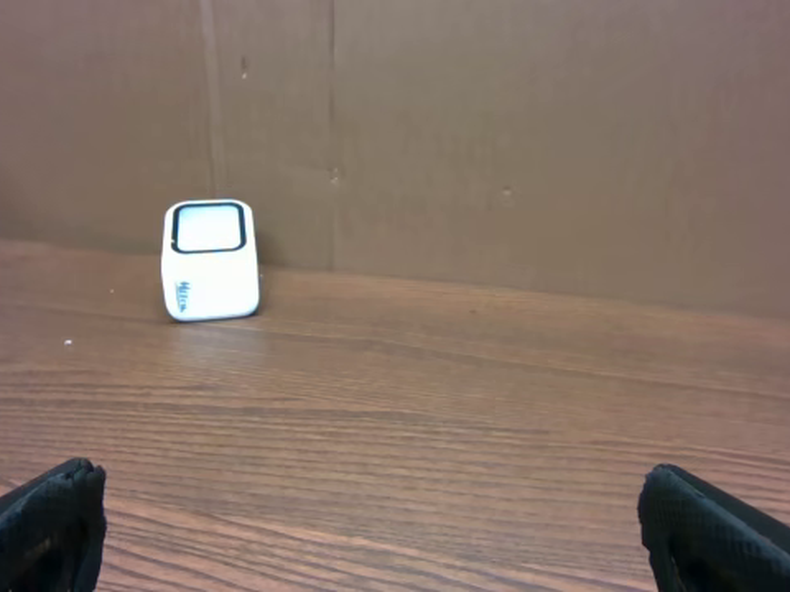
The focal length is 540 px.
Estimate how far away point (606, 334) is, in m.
0.53
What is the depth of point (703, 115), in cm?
51.9
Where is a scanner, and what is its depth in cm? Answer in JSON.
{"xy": [211, 260], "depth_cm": 51.2}
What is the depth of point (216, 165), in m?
0.63
